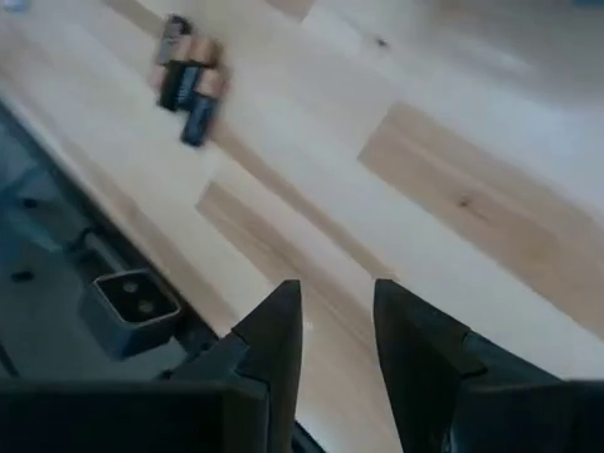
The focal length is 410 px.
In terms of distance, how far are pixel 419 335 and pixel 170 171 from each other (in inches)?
9.68

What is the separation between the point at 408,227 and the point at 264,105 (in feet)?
0.372

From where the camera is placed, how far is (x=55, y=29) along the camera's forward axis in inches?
13.46

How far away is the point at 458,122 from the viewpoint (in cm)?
20.0

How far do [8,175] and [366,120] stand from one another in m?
0.347

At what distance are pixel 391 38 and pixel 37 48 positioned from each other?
0.318m

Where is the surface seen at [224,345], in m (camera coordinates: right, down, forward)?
(-0.013, 0.020, 0.070)

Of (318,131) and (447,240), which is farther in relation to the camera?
(318,131)

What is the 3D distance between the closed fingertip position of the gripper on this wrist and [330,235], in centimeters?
12.3

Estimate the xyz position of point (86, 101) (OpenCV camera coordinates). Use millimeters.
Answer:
(-173, -100, 325)

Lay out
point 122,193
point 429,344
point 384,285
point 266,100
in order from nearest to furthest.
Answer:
1. point 429,344
2. point 384,285
3. point 266,100
4. point 122,193

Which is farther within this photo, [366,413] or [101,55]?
[101,55]

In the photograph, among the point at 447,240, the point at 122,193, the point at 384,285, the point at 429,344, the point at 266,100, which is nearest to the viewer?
the point at 429,344

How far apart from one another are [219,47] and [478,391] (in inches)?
10.34

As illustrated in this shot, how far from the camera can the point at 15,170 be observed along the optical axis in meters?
0.371

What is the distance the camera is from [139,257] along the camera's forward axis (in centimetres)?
29.7

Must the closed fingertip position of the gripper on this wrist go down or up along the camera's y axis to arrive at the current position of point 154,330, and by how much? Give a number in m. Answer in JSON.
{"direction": "down", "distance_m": 0.042}

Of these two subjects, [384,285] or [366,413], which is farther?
[366,413]

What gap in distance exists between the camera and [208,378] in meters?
0.060

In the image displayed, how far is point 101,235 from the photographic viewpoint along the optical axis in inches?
12.33

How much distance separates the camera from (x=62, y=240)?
0.327 m

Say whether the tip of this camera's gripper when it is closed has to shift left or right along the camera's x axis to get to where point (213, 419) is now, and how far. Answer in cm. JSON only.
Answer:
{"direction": "left", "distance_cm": 1.7}

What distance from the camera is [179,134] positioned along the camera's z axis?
0.280 metres

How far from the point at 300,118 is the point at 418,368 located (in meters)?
0.189

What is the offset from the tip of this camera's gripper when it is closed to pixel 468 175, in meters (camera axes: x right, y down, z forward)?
(0.071, -0.044, 0.089)

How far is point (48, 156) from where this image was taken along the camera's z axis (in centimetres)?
34.8

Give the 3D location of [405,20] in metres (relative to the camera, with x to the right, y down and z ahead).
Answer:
(0.053, -0.105, 0.211)
